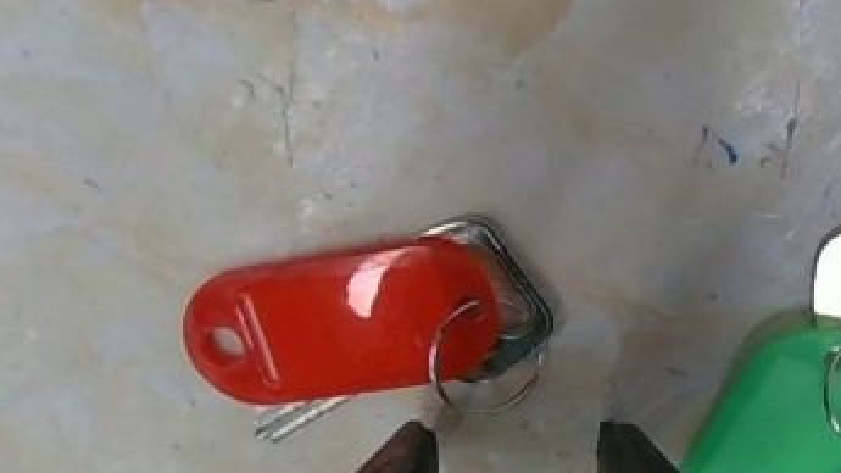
**After the wrist spins the camera half a turn around its viewing axis, where would the green key @ column 766, row 462 be relative to the red key @ column 337, row 323: left or right?**
left

**If this photo were rotated a quarter turn anticlockwise, which part would the green key @ column 766, row 462 end up in, top or bottom?**
top

